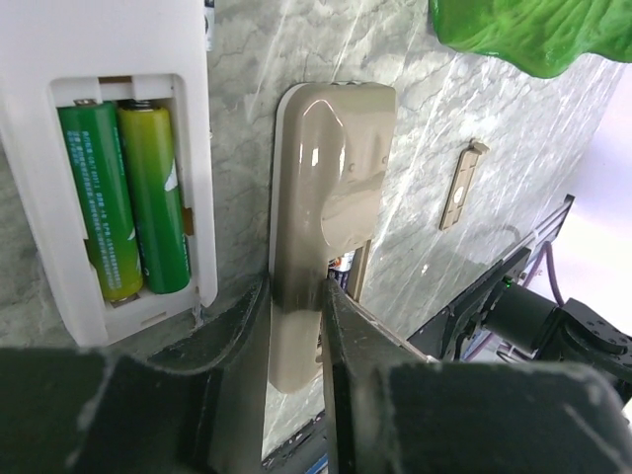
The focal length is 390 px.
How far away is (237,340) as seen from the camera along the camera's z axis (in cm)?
8.7

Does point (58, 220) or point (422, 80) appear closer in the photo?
point (58, 220)

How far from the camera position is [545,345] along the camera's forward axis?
38.5 cm

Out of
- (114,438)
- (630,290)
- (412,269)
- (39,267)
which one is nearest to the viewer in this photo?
(114,438)

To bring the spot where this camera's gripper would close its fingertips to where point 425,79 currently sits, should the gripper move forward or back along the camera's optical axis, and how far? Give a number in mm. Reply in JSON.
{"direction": "forward", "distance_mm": 22}

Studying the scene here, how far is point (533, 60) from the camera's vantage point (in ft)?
0.505

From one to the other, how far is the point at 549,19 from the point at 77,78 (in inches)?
5.91

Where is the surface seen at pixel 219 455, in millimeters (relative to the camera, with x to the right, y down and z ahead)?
(-18, 42, 74)

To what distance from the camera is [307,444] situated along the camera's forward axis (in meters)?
0.257

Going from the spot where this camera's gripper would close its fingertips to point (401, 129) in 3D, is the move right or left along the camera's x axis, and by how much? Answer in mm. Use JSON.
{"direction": "right", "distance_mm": 45}

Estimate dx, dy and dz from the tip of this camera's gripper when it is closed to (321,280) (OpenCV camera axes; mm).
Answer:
(8, -2, -4)

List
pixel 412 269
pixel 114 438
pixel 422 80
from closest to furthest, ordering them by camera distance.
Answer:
pixel 114 438 → pixel 422 80 → pixel 412 269

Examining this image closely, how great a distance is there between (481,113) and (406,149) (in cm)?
7.7

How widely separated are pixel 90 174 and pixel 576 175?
0.653 meters

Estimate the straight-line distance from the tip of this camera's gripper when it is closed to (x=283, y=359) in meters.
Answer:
0.035

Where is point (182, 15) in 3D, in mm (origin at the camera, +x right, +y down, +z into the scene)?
(-24, -41, 70)

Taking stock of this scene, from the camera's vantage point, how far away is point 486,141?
0.255 meters

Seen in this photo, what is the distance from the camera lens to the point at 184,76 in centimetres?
7.5

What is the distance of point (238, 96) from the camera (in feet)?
0.358

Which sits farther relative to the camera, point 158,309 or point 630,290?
point 630,290

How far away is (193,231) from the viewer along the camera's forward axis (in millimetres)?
94

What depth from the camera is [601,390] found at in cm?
3.3

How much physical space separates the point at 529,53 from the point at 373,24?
0.221ft

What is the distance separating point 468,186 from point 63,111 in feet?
0.796

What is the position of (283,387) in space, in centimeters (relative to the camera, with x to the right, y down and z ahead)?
(-1.3, 6.5, 16.9)

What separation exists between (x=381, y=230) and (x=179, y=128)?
14.1cm
